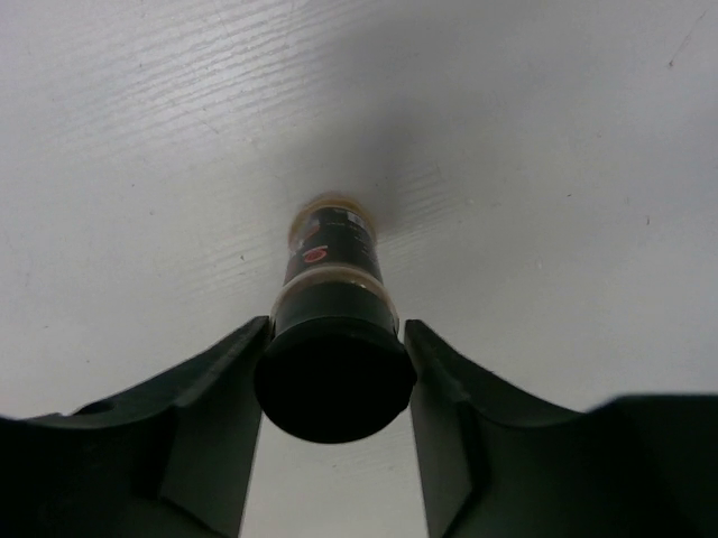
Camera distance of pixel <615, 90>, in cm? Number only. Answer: 18.3
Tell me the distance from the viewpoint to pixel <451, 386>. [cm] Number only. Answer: 8.6
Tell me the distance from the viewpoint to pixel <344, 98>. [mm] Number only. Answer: 181
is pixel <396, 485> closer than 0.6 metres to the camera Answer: Yes
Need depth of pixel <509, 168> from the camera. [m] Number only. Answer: 0.196
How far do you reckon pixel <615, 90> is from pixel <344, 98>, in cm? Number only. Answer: 11.4
